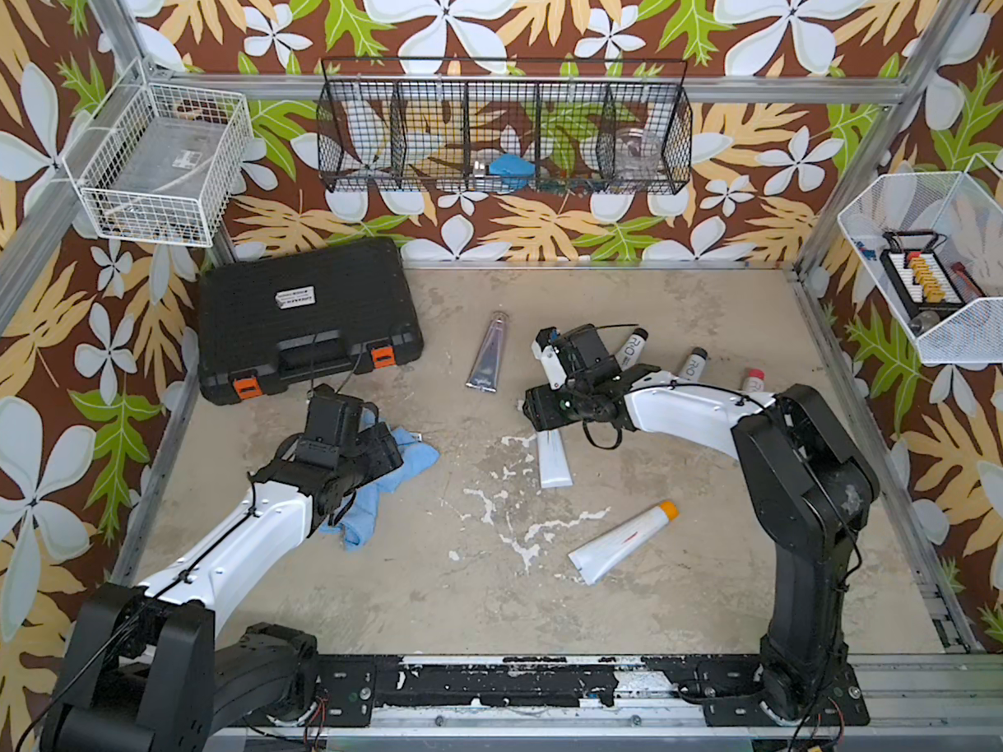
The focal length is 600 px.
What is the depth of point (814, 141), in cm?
105.2
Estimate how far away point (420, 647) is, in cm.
80.0
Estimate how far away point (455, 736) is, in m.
0.733
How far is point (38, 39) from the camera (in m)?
0.739
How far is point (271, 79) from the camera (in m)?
0.953
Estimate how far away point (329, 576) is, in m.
0.851
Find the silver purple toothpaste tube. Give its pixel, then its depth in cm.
(483, 377), 105.7 cm
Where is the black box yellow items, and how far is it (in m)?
(927, 289), 0.824 m
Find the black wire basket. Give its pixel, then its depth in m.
(449, 124), 1.004 m
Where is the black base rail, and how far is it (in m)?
(726, 689), 0.758 m
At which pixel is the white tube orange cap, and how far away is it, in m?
(593, 556), 0.863 m
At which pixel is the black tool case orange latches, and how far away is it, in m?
(286, 317), 1.070 m
